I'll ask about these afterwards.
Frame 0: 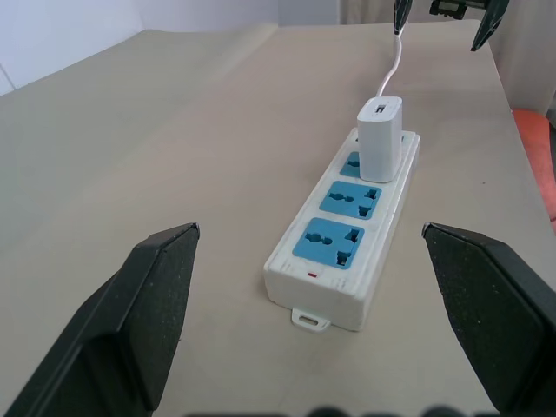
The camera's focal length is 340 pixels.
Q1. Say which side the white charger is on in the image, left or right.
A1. right

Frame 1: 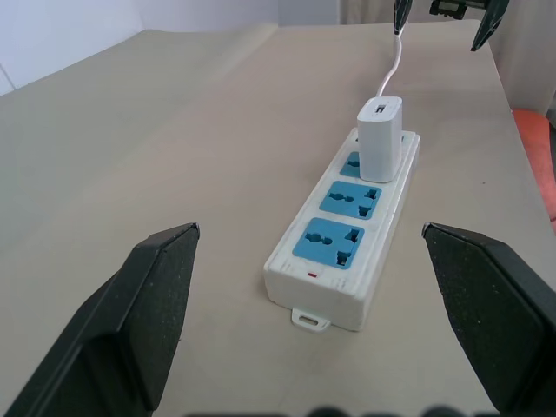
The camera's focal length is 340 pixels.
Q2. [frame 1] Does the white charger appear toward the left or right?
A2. right

